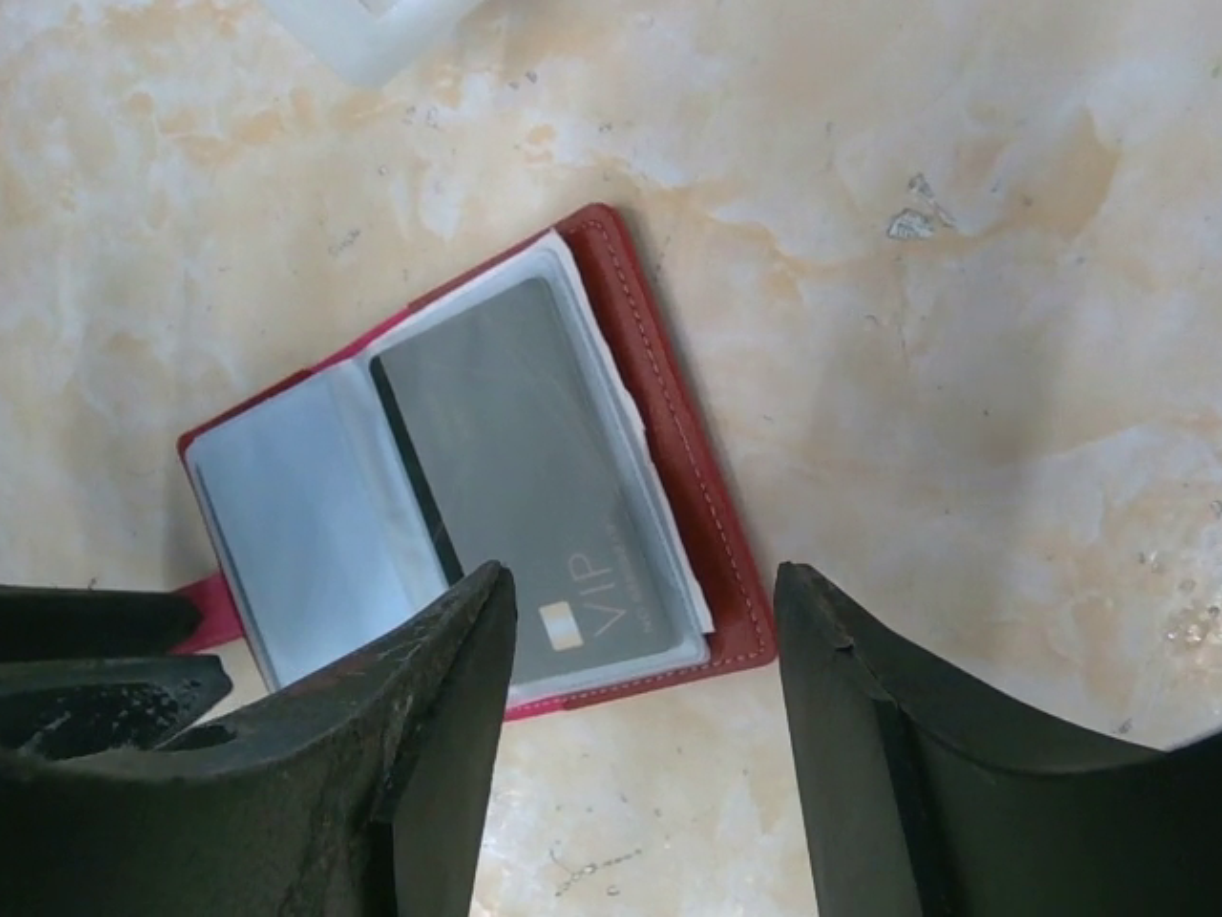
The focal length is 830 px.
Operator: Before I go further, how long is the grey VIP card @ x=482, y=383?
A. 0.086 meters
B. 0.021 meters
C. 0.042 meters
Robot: A
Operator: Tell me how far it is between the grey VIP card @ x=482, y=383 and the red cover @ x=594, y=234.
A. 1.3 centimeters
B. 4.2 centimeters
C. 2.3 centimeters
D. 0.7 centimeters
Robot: B
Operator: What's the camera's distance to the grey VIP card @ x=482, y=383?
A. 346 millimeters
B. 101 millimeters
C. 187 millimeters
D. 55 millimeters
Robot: C
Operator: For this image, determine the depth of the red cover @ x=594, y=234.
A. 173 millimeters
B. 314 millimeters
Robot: A
